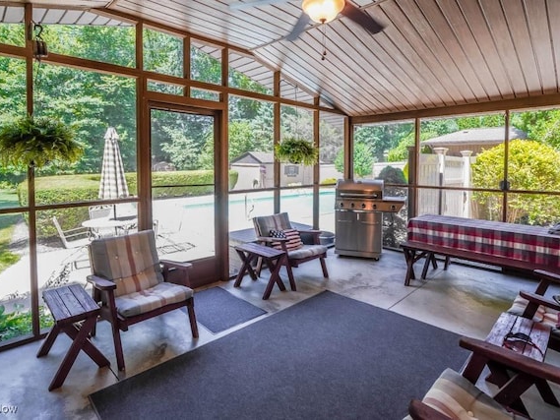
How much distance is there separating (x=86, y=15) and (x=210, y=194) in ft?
7.32

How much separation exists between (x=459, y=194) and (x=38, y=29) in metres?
5.54

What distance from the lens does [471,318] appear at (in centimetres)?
362

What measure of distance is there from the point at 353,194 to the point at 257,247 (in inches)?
78.0

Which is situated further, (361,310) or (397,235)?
(397,235)

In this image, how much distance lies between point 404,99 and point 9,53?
4758mm

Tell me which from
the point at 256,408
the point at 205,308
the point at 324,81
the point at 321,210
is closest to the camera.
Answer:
the point at 256,408

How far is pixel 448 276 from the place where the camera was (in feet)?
16.1

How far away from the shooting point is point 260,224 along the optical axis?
4.83m

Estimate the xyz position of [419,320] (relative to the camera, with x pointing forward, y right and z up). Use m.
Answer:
(3.57, 1.37, -1.08)

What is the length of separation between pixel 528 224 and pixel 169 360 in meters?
4.88

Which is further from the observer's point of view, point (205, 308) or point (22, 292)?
point (205, 308)

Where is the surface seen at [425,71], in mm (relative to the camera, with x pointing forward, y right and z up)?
(4392, 1758, 1676)

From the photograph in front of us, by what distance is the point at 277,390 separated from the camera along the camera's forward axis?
8.18 ft

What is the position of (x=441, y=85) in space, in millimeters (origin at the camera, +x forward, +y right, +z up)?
(4714, 2091, 1620)

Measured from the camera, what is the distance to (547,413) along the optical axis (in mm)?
2260

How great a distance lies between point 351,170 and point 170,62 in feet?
11.9

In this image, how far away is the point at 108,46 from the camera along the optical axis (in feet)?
11.9

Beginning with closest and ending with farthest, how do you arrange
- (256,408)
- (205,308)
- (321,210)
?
(256,408) → (205,308) → (321,210)

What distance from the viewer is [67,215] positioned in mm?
3445

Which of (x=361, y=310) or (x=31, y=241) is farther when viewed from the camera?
(x=361, y=310)

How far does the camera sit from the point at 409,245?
4649 mm

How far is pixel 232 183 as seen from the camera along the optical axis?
4808mm
